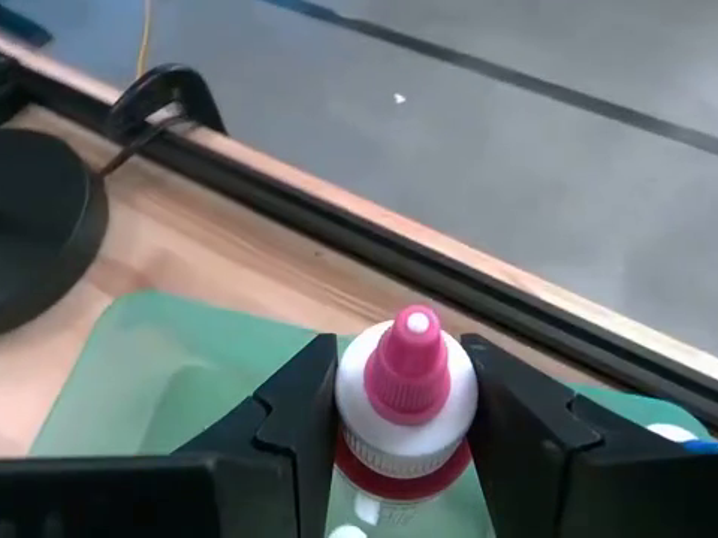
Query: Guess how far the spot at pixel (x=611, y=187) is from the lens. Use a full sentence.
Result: In this image, the depth of the spot at pixel (x=611, y=187) is roughly 135.9 centimeters.
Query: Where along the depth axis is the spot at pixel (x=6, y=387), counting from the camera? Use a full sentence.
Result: The distance between the lens and the spot at pixel (x=6, y=387) is 26.4 centimeters.
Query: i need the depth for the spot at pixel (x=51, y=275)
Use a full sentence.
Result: The estimated depth of the spot at pixel (x=51, y=275) from the camera is 28.0 centimeters.
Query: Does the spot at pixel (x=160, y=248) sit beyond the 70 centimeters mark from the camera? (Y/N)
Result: N
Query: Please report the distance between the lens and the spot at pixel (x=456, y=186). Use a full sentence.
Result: The range from the camera to the spot at pixel (x=456, y=186) is 138.4 centimeters.
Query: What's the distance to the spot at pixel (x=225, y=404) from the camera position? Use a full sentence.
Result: The spot at pixel (x=225, y=404) lies at roughly 25.7 centimeters from the camera.
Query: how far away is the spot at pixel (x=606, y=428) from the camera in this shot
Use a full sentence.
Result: By my estimate, the spot at pixel (x=606, y=428) is 6.4 centimeters from the camera.
